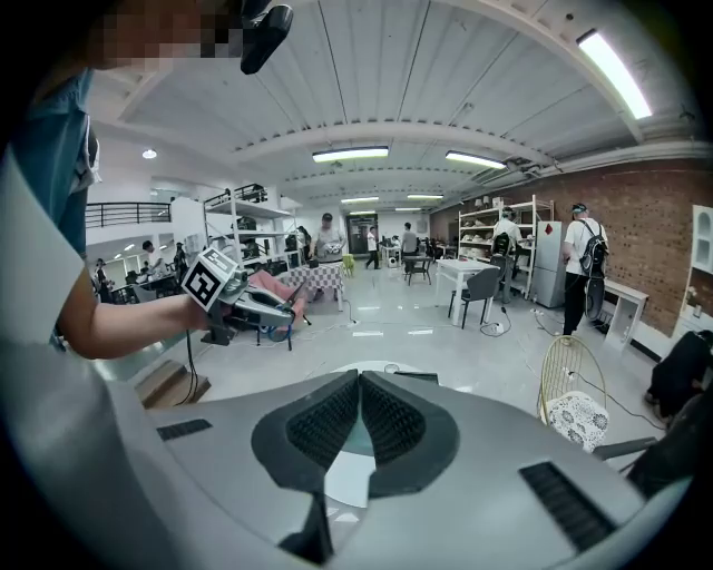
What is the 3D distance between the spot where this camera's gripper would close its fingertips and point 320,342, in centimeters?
309.2

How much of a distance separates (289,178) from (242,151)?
2.415 meters

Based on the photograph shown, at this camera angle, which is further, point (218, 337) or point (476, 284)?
point (476, 284)

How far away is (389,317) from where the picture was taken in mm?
3678

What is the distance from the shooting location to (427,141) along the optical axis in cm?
308.8

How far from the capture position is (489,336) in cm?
250.4

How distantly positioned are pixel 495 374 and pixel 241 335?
4.672 m

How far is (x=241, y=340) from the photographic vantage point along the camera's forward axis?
3.019 meters

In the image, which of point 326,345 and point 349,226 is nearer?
point 326,345

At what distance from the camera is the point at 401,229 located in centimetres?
816.4

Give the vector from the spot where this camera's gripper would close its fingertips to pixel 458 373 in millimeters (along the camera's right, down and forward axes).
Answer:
(1326, 1141, 1790)

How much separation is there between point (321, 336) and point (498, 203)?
23.203 ft

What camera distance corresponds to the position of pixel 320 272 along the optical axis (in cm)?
389.8

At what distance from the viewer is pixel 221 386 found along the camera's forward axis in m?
1.815

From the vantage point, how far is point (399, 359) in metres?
2.350

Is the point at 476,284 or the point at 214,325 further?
the point at 476,284

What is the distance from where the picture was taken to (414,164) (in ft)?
15.997

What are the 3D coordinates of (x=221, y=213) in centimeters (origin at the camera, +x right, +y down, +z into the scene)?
(-328.4, -169.3, 310.6)

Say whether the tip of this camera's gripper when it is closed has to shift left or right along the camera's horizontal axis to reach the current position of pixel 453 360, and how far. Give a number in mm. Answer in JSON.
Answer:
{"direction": "right", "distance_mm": 1391}

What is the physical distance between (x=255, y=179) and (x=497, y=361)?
7.488 m

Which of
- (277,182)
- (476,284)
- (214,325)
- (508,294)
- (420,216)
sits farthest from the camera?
(420,216)

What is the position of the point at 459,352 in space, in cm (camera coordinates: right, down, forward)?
(155.3, 105.9, 227.9)

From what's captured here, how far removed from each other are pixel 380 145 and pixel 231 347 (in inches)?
230.95

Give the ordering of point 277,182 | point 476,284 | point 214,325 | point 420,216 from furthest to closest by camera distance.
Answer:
point 420,216, point 277,182, point 476,284, point 214,325

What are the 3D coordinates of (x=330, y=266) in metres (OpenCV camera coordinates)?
(-0.697, -0.423, 3.889)

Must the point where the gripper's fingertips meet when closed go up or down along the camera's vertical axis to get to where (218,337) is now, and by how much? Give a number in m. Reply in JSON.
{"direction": "down", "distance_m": 0.066}

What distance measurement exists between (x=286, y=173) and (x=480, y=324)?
705.0 cm
